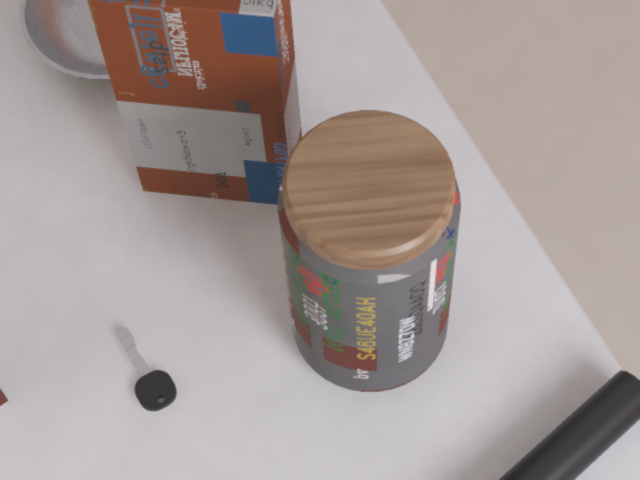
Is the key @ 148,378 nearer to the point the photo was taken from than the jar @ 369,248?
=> No.
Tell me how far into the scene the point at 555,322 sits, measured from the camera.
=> 27.8 inches.
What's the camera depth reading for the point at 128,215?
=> 29.4 inches.
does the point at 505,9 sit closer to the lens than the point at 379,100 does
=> No.
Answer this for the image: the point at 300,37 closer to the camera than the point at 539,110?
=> Yes.
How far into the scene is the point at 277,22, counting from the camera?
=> 24.1 inches.
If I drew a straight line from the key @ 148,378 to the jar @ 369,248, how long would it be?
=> 7.3 inches.
